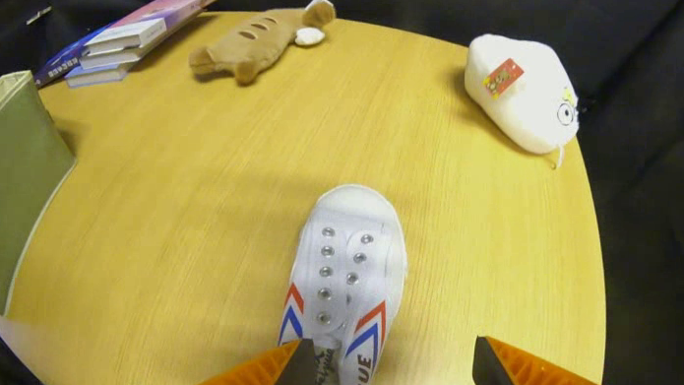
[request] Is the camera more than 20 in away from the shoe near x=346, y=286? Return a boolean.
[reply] false
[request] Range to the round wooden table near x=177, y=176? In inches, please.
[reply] 12.4 in
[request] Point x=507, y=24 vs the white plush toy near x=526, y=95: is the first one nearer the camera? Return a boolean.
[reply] false
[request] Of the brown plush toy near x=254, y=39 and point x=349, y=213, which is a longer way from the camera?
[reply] the brown plush toy near x=254, y=39
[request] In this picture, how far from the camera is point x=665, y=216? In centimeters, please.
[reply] 37.9 cm
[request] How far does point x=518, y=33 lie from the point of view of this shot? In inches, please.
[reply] 21.8 in
